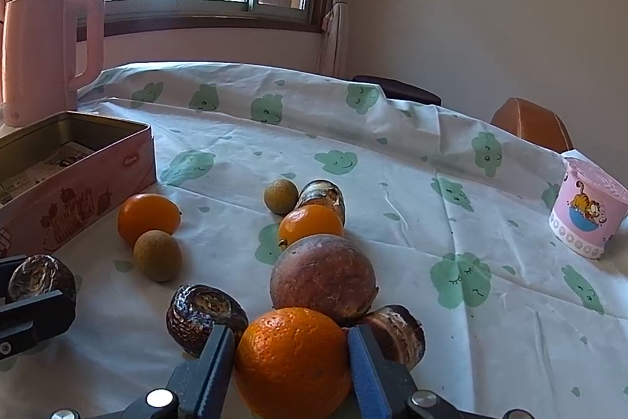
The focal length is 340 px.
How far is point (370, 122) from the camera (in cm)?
38.3
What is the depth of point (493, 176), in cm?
35.3
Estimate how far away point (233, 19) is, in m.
1.422
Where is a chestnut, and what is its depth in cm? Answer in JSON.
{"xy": [38, 278], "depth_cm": 11.9}
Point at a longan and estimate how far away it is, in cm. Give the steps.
Pixel: (157, 255)
Edges: (157, 230), (157, 282)
Size in the image = 282 - 230 = 52 px
True size ≈ 2.8 cm
Depth = focal length * true size / size in the image = 340 * 2.8 / 52 = 18.3 cm
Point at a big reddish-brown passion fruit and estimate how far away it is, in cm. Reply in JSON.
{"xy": [323, 278], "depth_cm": 14.1}
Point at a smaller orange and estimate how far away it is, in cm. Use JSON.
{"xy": [310, 223], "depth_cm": 19.2}
